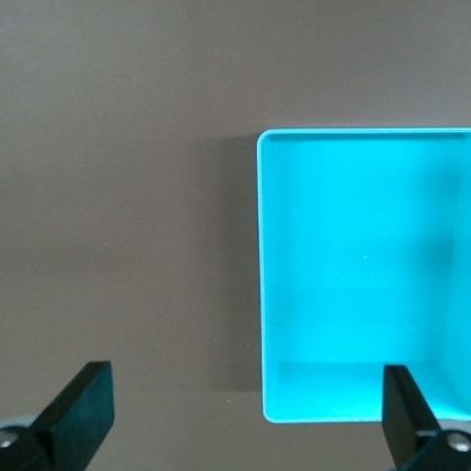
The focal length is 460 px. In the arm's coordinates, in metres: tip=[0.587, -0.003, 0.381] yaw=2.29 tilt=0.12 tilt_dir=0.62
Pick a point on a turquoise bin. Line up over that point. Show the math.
Turquoise bin: at (375, 152)
Where the gripper would land: (273, 183)
Error right in the picture ≈ 0.117 m
Error up in the picture ≈ 0.035 m
Picture right, in the arm's axes = (cos(yaw), sin(yaw)) = (cos(2.29), sin(2.29)) = (-0.659, 0.752)
Picture up, in the arm's axes = (-sin(yaw), cos(yaw)) = (-0.752, -0.659)
Move = error right × picture right + error up × picture up = 0.117 × (-0.659, 0.752) + 0.035 × (-0.752, -0.659) = (-0.103, 0.065) m
Goal = tip + move = (0.587, -0.003) + (-0.103, 0.065) = (0.484, 0.062) m
Distance to move = √((-0.103)² + 0.065²) = 0.122 m
Lined up to begin with (within 0.02 m)? 0.122 ≥ 0.02, so no
